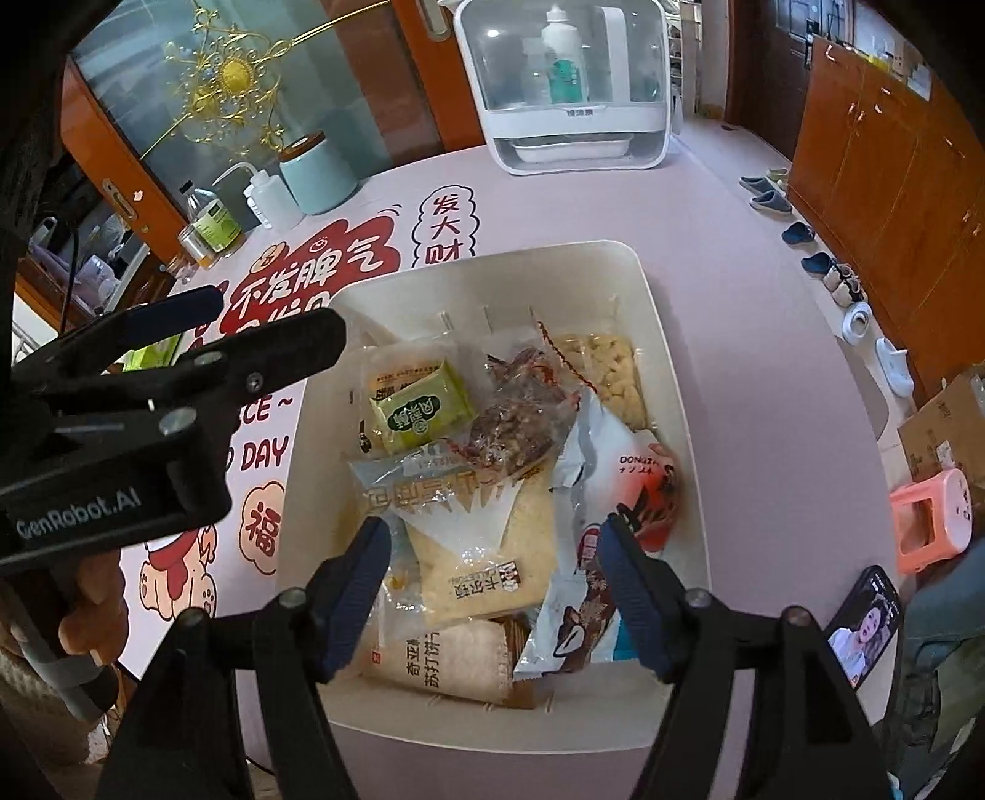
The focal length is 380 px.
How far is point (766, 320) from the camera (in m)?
0.285
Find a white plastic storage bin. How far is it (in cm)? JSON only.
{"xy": [590, 287], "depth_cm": 28.3}
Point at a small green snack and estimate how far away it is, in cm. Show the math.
Pixel: (422, 412)
Endpoints: (382, 431), (463, 387)
Span in the image = √((463 − 382)² + (431 − 387)²) = 92 px
True span ≈ 6.3 cm
Depth = focal length × true span / span in the image = 380 × 6.3 / 92 = 26.0 cm
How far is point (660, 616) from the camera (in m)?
0.072
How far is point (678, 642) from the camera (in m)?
0.065
